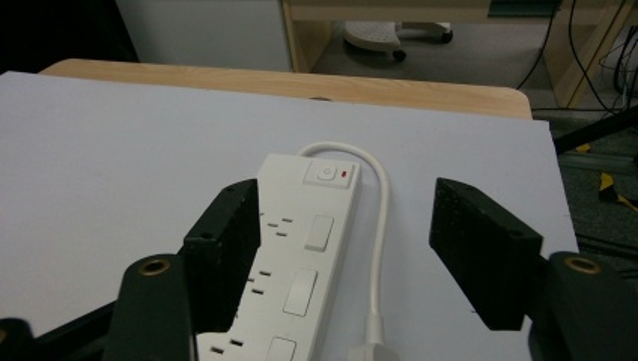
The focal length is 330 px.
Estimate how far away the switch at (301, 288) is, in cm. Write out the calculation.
Real span ~ 2.7 cm
Endpoints: (294, 312), (307, 269)
Span in pixels = sqrt((307 - 294)**2 + (312 - 269)**2) = 45 px
Depth = focal length * real span / span in pixels = 330 * 2.7 / 45 = 19.8 cm
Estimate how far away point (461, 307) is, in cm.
20.8
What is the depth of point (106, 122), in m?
0.406
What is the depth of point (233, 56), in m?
1.483
